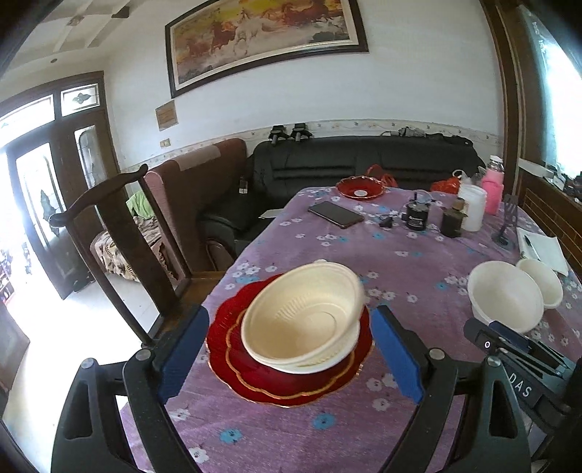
(1) In this image, which is closer: the spot at pixel column 391, row 67 or the spot at pixel column 264, row 400?
1: the spot at pixel column 391, row 67 2: the spot at pixel column 264, row 400
Solution: 2: the spot at pixel column 264, row 400
(2) Please report the distance between the lens and the spot at pixel column 269, row 257.
1: 17.8 inches 2: 9.1 inches 3: 4.7 inches
Solution: 1: 17.8 inches
(3) Check whether the distance from the camera to the spot at pixel column 394, row 223 is below 10 inches.
1: No 2: Yes
Solution: 1: No
(4) depth from camera for the spot at pixel column 330, row 430
1: 15.4 inches 2: 6.9 inches 3: 10.3 inches 4: 4.6 inches
Solution: 2: 6.9 inches
(5) What's the range from the camera to the spot at pixel column 275, row 355?
1: 9.1 inches 2: 15.5 inches
Solution: 1: 9.1 inches
